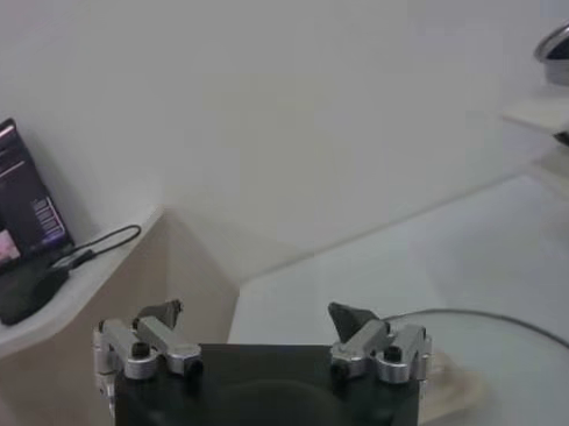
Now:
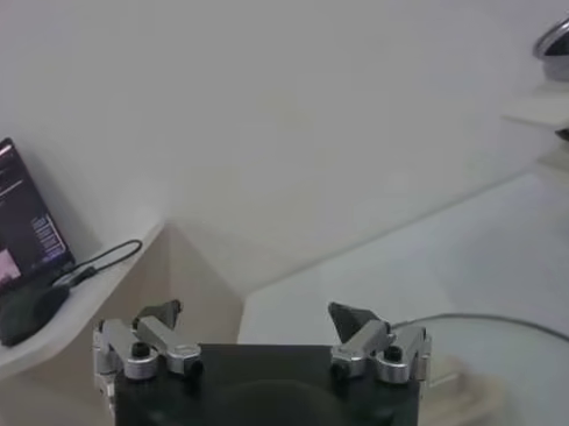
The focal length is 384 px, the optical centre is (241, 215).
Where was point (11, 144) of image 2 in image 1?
[13, 125]
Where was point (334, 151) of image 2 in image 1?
[335, 145]
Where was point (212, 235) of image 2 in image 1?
[210, 223]
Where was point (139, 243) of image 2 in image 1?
[138, 229]
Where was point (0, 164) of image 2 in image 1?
[2, 145]
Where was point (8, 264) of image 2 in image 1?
[8, 245]
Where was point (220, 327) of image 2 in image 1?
[215, 316]
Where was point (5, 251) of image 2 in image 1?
[4, 232]
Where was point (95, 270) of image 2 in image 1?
[94, 254]
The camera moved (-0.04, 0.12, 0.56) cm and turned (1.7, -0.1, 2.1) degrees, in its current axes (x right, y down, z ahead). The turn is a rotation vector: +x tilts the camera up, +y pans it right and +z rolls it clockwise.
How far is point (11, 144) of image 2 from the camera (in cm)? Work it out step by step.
In image 1: (13, 125)
Lens distortion: small
Without the rotation = (13, 125) rotated by (-1.7, 0.1, -2.1) degrees = (12, 145)
Disparity in x = 12 - 11 = 1 px, too small to triangulate
Depth ≈ 68.9 cm
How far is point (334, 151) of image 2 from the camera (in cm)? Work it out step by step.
In image 1: (335, 145)
Lens distortion: small
Without the rotation = (335, 145) rotated by (-1.7, 0.1, -2.1) degrees = (333, 153)
Disparity in y = 153 - 151 = 2 px, too small to triangulate
Depth ≈ 62.5 cm
